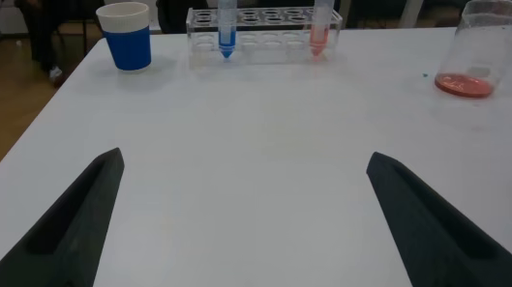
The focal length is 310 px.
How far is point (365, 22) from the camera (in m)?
2.856
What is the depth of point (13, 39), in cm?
275.2
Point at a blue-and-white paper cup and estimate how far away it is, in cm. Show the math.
Position in the image: (123, 17)
Endpoints: (106, 38), (149, 36)
Span in pixels = sqrt((149 - 106)**2 + (38 - 36)**2) = 43 px
Actual span ~ 6.4 cm
Depth = focal length * actual span / span in pixels = 310 * 6.4 / 43 = 46.1 cm
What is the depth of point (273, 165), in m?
0.333
